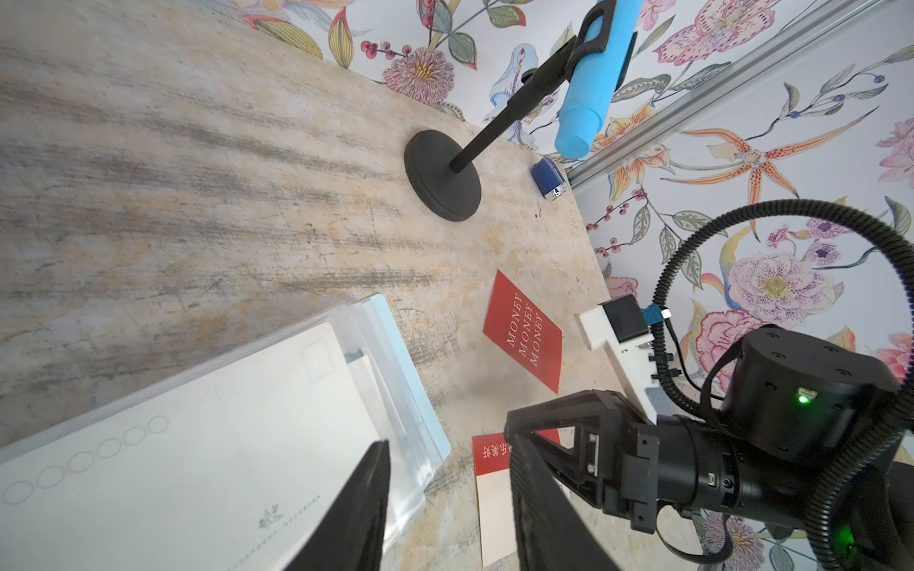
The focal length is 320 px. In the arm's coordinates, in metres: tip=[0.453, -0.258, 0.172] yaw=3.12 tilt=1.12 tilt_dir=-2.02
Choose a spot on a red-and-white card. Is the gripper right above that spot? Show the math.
Red-and-white card: at (519, 328)
Where the gripper would land: (306, 461)
Error right in the picture ~ 0.242 m
Error up in the picture ~ 0.139 m
Picture right, in the arm's axes = (cos(yaw), sin(yaw)) = (cos(3.12), sin(3.12)) = (-1.000, 0.022)
Picture up, in the arm's axes = (-sin(yaw), cos(yaw)) = (-0.022, -1.000)
Move = error right * picture right + error up * picture up = 0.242 * (-1.000, 0.022) + 0.139 * (-0.022, -1.000) = (-0.245, -0.134) m
Goal = tip + move = (0.453, -0.258) + (-0.245, -0.134) = (0.208, -0.392) m
Distance to move = sqrt((-0.245)**2 + (-0.134)**2) = 0.279 m
Lined up (within 0.02 m)? 0.279 >= 0.02, so no
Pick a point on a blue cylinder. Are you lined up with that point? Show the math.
Blue cylinder: at (582, 115)
Where the gripper would land: (306, 461)
Error right in the picture ~ 0.090 m
Error up in the picture ~ 0.194 m
Picture right, in the arm's axes = (cos(yaw), sin(yaw)) = (cos(3.12), sin(3.12)) = (-1.000, 0.022)
Picture up, in the arm's axes = (-sin(yaw), cos(yaw)) = (-0.022, -1.000)
Move = error right * picture right + error up * picture up = 0.090 * (-1.000, 0.022) + 0.194 * (-0.022, -1.000) = (-0.094, -0.192) m
Goal = tip + move = (0.453, -0.258) + (-0.094, -0.192) = (0.359, -0.450) m
Distance to move = sqrt((-0.094)**2 + (-0.192)**2) = 0.214 m
Lined up (within 0.02 m)? 0.214 >= 0.02, so no
